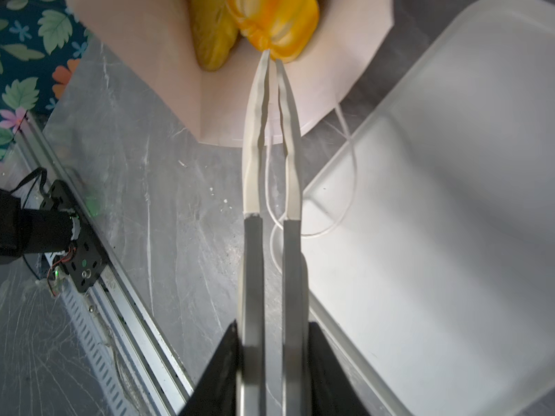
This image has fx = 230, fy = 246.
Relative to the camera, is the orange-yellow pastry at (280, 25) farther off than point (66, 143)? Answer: No.
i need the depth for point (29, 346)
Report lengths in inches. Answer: It's 15.7 in away.
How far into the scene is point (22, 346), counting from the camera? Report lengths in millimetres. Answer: Maybe 406 mm.
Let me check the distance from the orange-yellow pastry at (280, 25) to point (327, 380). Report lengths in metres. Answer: Around 0.241 m, point to point.
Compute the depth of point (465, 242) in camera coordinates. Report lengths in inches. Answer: The depth is 7.9 in.
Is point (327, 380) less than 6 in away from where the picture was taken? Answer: Yes.
